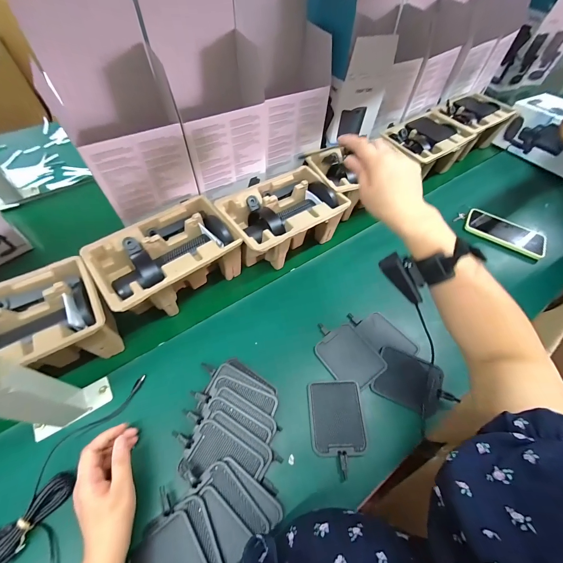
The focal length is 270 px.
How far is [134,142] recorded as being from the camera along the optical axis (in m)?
0.408

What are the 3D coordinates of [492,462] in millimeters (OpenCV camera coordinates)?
(162, 139, 205)

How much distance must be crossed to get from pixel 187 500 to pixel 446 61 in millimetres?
1062

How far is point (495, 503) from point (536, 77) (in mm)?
1664

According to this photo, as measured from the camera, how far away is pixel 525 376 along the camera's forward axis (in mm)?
260

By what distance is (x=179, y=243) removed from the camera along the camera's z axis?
0.482 metres

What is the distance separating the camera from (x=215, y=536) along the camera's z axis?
0.309 meters

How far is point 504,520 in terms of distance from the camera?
17.6 centimetres

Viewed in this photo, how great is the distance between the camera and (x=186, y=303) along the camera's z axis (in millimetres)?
518

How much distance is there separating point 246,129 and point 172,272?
29.0cm

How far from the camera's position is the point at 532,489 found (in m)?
0.182

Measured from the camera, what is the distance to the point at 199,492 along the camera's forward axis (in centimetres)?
33.1

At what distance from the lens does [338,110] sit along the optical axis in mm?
570

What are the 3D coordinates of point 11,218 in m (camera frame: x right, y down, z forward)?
(-0.614, -0.144, 0.607)

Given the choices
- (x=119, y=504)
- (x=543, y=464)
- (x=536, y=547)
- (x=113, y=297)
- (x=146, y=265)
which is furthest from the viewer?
(x=146, y=265)

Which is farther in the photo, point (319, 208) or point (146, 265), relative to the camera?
point (319, 208)

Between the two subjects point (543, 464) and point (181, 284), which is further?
point (181, 284)

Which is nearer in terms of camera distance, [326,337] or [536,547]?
[536,547]

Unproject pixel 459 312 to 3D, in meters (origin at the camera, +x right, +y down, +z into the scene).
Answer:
(0.210, 0.037, 0.316)

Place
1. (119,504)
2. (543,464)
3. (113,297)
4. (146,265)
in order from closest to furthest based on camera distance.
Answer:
(543,464), (119,504), (113,297), (146,265)

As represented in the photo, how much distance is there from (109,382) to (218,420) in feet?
0.599

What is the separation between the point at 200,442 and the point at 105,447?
11.3 cm

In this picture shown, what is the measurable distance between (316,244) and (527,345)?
401mm
